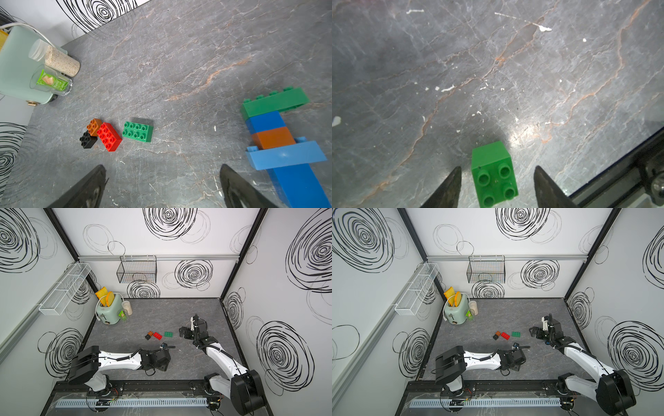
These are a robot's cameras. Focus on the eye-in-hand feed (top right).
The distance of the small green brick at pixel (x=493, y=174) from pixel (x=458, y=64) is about 0.10 meters.
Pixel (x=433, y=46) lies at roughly 0.11 meters from the camera.
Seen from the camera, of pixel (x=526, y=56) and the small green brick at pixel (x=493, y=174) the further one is pixel (x=526, y=56).
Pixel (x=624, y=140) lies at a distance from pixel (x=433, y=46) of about 0.26 meters.
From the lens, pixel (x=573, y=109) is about 0.14 meters away.
